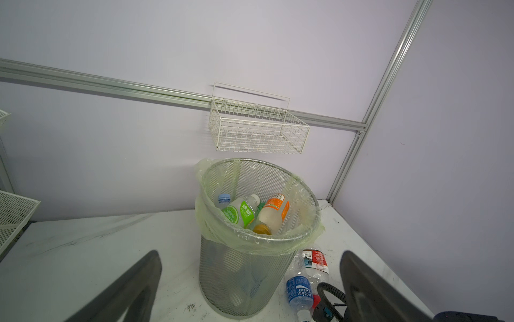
Align with the bin at x=245, y=259: left or right?
[A] right
[B] left
[B] left
How far ahead along the tool axis is the bin at x=245, y=259 from the TCP?
[A] 3in
[B] 6in
[B] 6in
